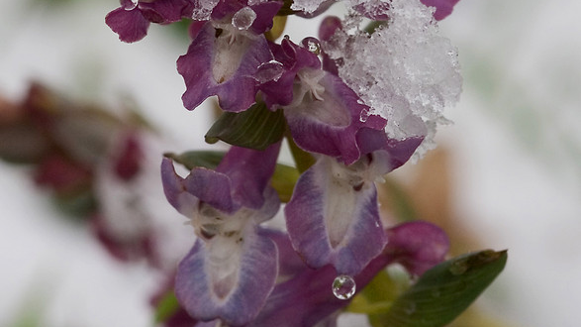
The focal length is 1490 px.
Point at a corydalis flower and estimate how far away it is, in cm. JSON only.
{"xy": [227, 235], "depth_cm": 12.7}
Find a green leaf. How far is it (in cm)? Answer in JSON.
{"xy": [442, 292], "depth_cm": 12.6}
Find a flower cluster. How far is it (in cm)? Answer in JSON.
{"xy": [245, 12], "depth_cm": 11.7}
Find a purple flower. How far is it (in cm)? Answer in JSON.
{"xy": [316, 308], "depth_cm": 13.1}
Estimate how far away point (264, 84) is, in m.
0.119
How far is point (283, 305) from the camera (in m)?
0.132
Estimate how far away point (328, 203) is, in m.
0.123
